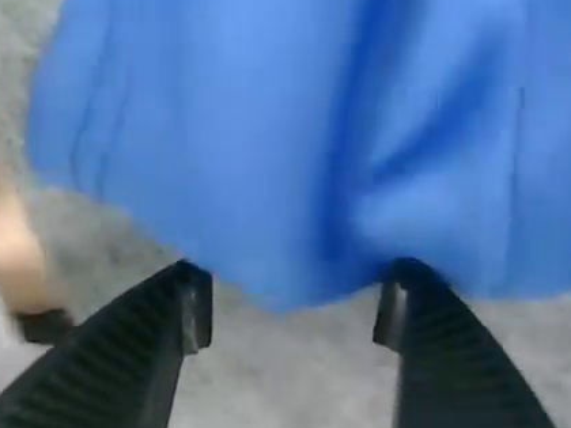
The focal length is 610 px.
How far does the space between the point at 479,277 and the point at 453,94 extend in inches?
1.33

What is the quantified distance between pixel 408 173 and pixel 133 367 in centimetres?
5.5

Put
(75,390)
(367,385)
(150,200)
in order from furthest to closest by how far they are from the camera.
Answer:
(367,385)
(150,200)
(75,390)

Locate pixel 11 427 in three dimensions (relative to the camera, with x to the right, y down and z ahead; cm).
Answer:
(-3.7, 2.9, 8.4)

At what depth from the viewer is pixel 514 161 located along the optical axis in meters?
0.10

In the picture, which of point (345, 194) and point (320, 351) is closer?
point (345, 194)

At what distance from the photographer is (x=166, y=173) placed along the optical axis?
0.11 meters

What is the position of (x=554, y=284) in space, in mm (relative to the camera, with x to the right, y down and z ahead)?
(48, 12, 113)

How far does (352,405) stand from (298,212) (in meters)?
0.06

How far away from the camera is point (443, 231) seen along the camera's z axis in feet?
0.35

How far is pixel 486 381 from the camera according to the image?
9.4 cm

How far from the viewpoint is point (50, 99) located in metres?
0.11

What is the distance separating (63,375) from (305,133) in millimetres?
53

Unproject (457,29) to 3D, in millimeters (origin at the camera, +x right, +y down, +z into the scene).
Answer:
(27, -29, 96)

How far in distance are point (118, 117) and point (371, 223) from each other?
0.160 ft

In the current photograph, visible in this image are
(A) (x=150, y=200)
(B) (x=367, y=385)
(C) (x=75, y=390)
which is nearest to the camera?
(C) (x=75, y=390)

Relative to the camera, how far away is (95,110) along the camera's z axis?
10.9cm

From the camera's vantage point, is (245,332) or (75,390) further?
(245,332)

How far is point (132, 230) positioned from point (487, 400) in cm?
7.2

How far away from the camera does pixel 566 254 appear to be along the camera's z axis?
0.353ft

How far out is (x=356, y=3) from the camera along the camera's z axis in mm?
90

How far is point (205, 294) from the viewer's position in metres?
0.12

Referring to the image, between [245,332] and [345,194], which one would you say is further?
[245,332]
